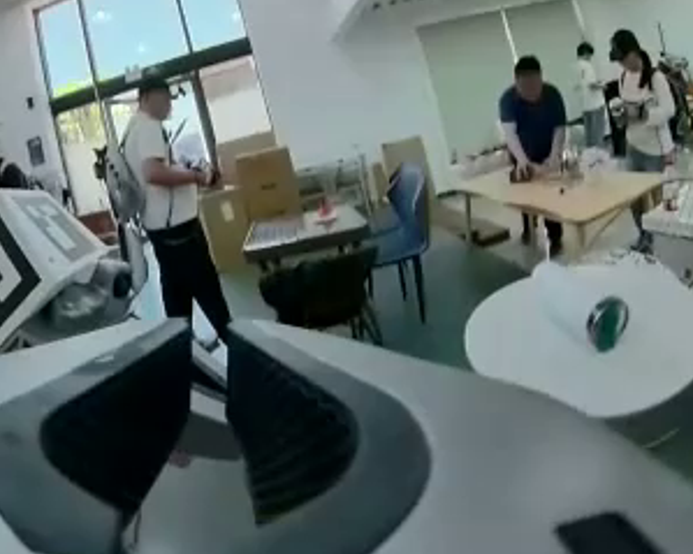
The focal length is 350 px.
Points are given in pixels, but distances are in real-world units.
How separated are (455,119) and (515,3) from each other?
6.910ft

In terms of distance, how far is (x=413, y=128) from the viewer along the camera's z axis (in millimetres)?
4739

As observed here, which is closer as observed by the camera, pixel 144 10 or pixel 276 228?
pixel 276 228

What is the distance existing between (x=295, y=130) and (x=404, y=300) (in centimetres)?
283.2

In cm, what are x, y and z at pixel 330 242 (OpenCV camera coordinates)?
(-7.4, -16.3, 173.2)

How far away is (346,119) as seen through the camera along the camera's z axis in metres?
4.407

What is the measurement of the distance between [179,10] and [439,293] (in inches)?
175.65

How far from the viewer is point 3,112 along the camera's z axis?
2.978 metres

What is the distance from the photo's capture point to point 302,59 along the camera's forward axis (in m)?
3.955

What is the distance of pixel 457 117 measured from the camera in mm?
4852

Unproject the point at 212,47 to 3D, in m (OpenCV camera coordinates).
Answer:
(-1.588, -2.910, 3.585)

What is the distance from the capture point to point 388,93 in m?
4.475

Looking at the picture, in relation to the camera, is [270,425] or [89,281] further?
[89,281]

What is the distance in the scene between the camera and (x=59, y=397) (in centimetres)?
5.8

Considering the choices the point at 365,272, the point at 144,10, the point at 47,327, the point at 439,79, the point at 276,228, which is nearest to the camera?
the point at 47,327

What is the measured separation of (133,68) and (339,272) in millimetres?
4216

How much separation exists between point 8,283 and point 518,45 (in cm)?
623.3

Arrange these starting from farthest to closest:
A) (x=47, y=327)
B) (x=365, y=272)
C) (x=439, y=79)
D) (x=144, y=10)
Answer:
(x=439, y=79)
(x=144, y=10)
(x=365, y=272)
(x=47, y=327)

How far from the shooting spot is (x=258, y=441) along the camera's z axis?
10.4cm

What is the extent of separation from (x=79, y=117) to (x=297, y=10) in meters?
3.455

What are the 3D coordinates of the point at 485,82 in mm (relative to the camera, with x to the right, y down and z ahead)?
(2215, -2616, 4771)

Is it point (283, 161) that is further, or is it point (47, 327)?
point (283, 161)

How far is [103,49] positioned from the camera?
10.372ft
